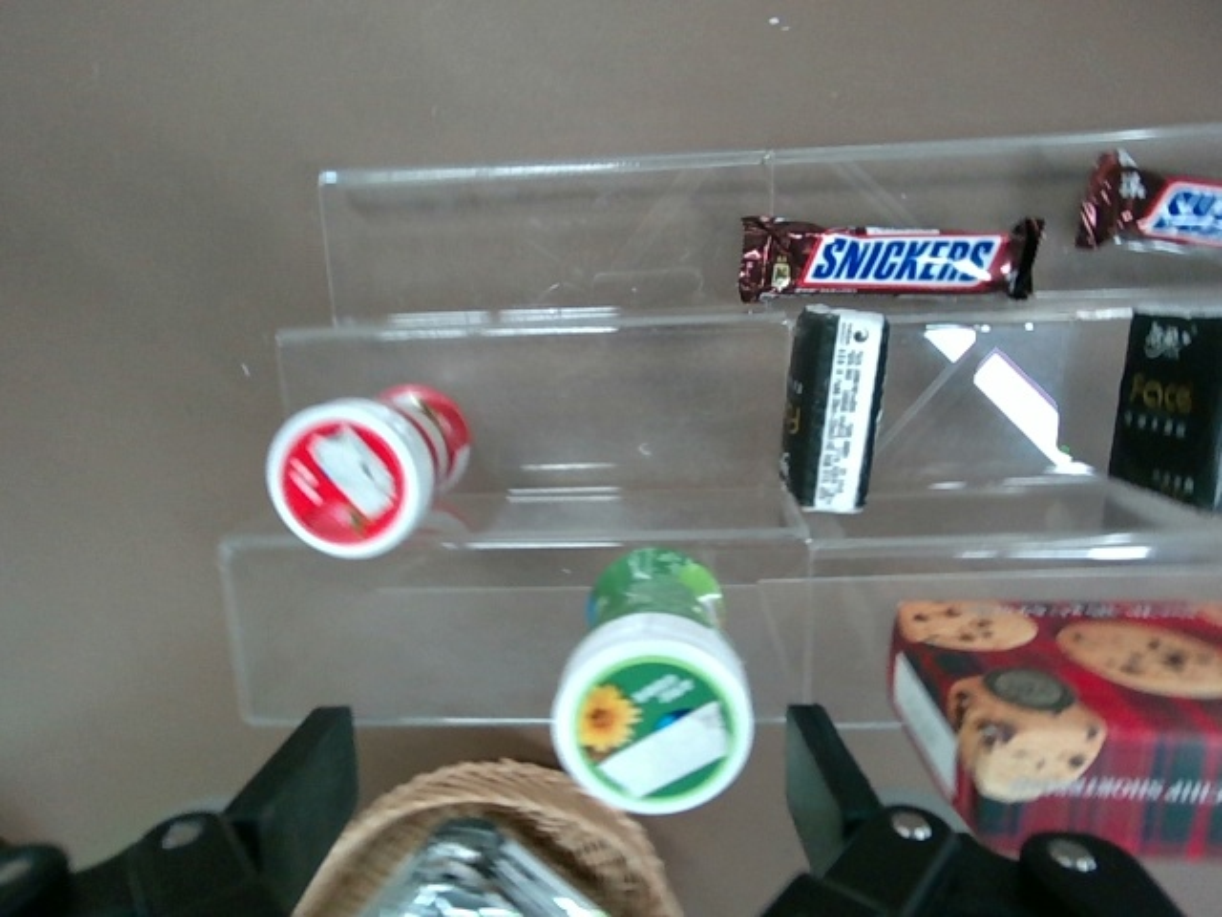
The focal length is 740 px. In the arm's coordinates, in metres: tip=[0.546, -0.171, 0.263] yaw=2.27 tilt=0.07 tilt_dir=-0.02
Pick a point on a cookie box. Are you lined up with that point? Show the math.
Cookie box: at (1054, 715)
Where the gripper would land: (627, 465)
Gap right in the image ≈ 0.127 m
Gap up in the image ≈ -0.030 m
Image right, in the arm's axes = (cos(yaw), sin(yaw)) = (cos(2.27), sin(2.27)) = (-0.644, 0.765)
Image up, in the arm's axes = (-sin(yaw), cos(yaw)) = (-0.765, -0.644)
Move = gap right * image right + gap up * image up = 0.127 * (-0.644, 0.765) + (-0.030) * (-0.765, -0.644) = (-0.059, 0.116) m
Target = tip + move = (0.546, -0.171) + (-0.059, 0.116) = (0.487, -0.055) m
Length of the move = sqrt((-0.059)^2 + 0.116^2) = 0.130 m
Lined up (within 0.02 m)? 0.130 >= 0.02, so no
